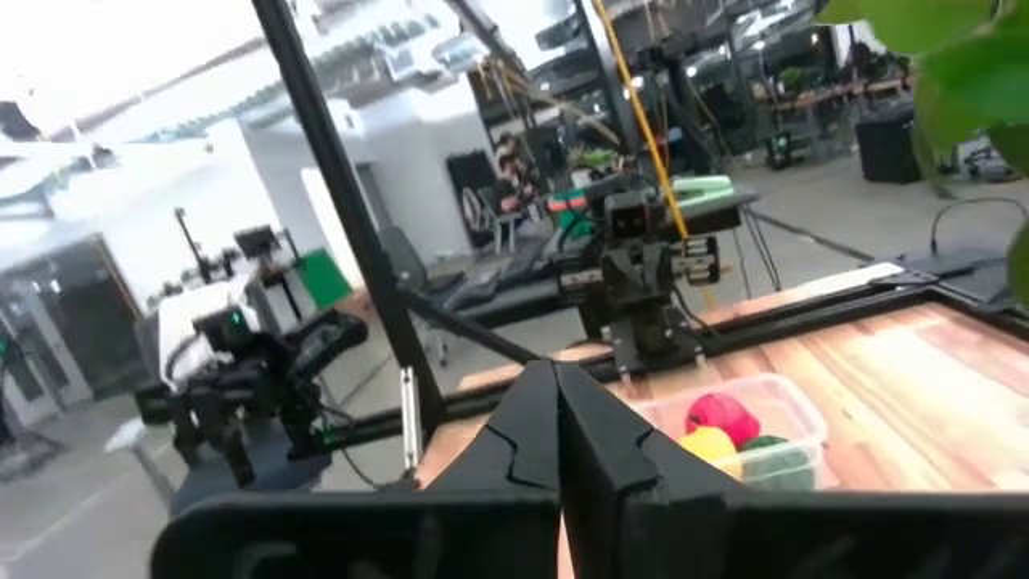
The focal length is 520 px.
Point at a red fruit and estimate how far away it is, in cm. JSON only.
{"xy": [716, 410], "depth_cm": 46.1}
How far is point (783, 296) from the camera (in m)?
0.863
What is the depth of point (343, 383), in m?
4.029
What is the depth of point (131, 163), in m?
4.778
